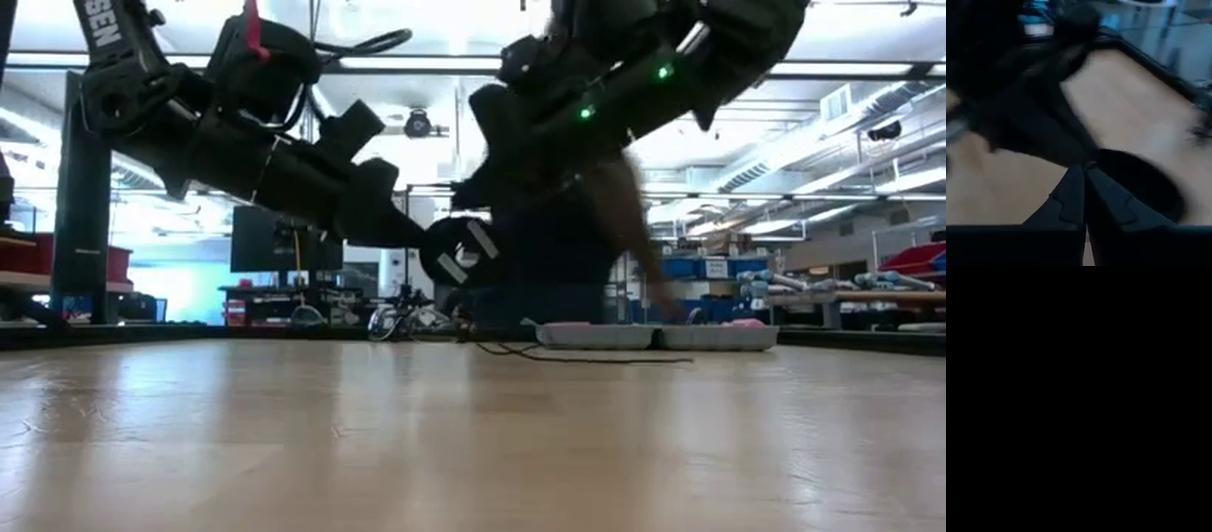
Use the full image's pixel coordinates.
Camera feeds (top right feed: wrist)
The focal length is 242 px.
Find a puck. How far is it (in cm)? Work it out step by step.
Location: (1140, 187)
Opposite edges: (1100, 150), (1185, 210)
Size in pixels = sqrt((1185 - 1100)^2 + (210 - 150)^2) = 104 px
Actual size: about 5.6 cm
Depth = focal length * actual size / size in pixels = 242 * 5.6 / 104 = 13.0 cm
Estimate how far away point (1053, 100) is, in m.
0.15
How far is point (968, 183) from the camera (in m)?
0.26
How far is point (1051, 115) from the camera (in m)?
0.15
